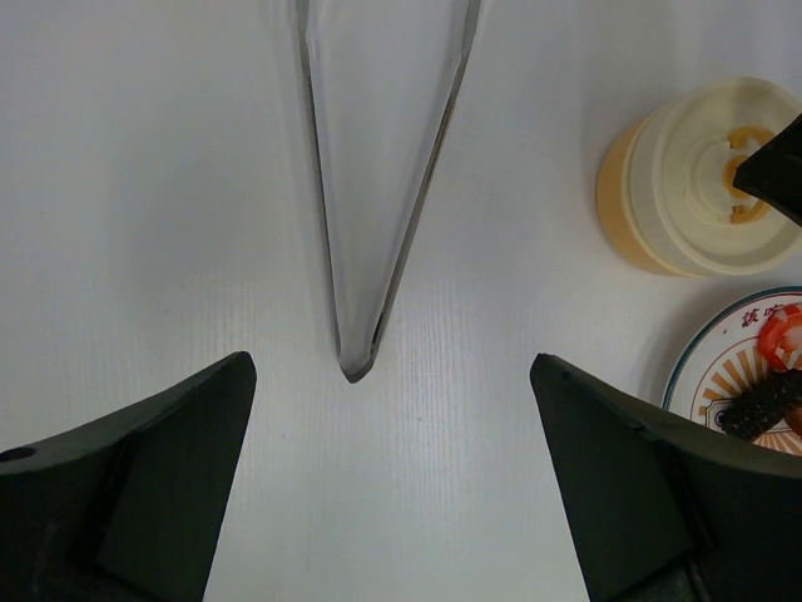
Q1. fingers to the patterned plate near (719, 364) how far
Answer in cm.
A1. 31.4

